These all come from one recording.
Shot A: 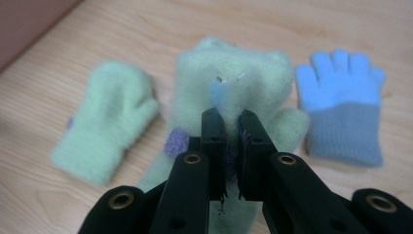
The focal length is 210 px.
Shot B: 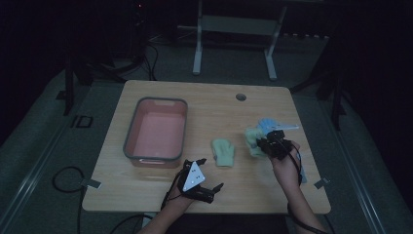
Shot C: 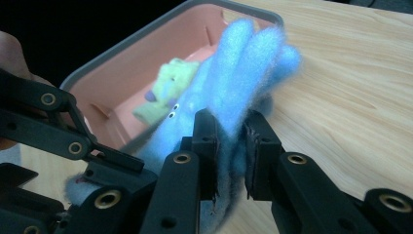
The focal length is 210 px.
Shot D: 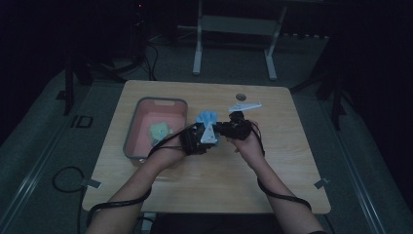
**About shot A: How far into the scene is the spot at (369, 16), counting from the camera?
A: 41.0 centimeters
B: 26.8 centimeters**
B

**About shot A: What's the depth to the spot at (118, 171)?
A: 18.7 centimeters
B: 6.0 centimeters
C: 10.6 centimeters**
A

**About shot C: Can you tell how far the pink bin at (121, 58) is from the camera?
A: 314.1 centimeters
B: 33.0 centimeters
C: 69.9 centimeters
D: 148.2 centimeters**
B

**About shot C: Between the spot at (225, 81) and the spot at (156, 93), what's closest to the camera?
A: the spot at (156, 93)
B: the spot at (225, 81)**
B

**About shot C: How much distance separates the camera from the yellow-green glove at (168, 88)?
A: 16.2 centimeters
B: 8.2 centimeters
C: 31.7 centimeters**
C

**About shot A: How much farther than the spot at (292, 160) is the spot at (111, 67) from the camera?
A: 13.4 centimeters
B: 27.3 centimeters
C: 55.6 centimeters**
A

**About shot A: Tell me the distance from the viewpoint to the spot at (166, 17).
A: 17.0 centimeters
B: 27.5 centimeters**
B

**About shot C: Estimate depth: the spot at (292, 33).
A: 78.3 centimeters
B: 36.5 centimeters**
B

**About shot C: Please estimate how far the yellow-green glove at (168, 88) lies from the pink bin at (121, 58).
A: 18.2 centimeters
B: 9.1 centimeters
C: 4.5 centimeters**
B

